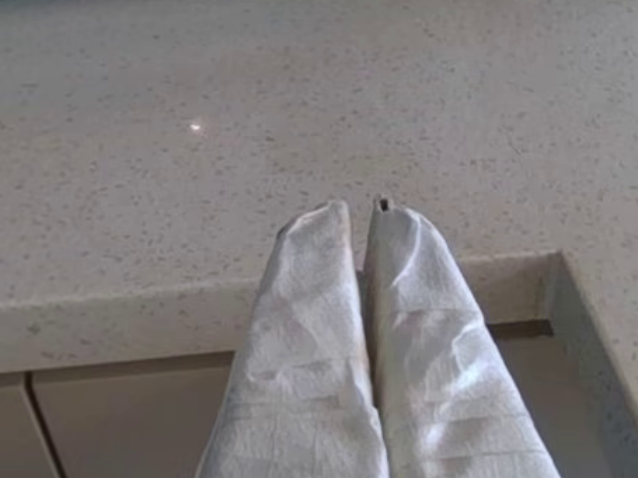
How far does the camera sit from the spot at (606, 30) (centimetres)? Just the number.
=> 46.1
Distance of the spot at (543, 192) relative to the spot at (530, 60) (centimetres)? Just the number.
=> 9.7
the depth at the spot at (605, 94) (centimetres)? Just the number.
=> 42.1
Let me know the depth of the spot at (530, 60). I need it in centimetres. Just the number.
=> 44.2
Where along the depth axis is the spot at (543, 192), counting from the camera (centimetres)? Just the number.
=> 37.3
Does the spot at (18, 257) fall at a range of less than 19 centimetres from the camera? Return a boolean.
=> False
